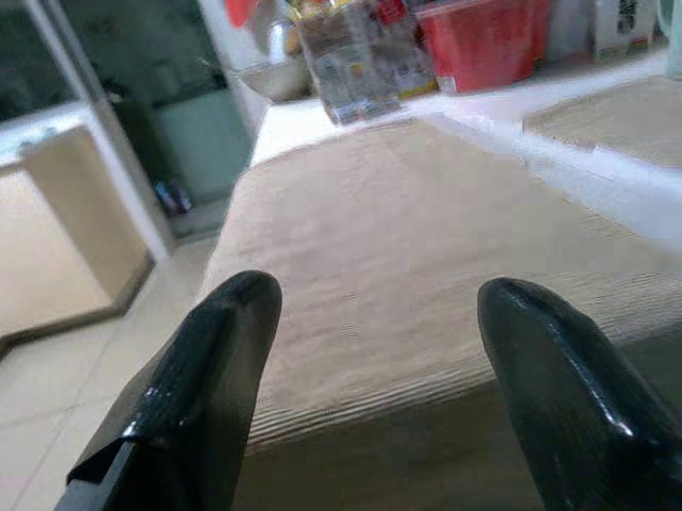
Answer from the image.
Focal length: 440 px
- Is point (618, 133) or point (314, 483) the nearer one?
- point (314, 483)
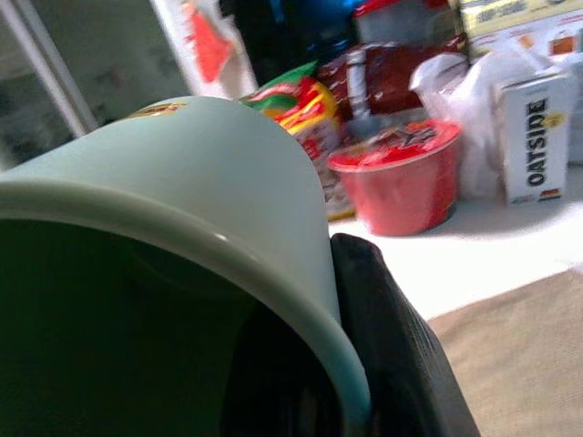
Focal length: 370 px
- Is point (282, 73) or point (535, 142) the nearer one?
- point (535, 142)
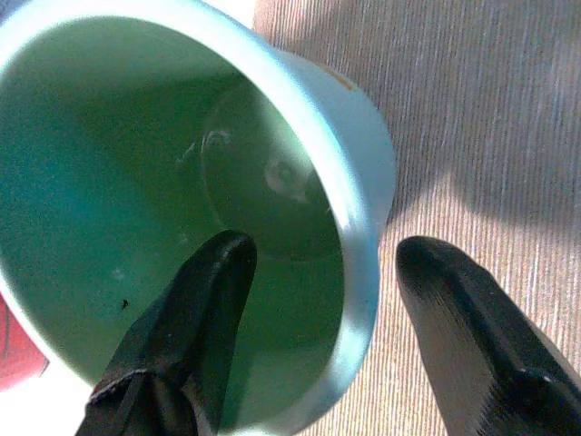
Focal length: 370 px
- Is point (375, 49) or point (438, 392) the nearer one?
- point (438, 392)
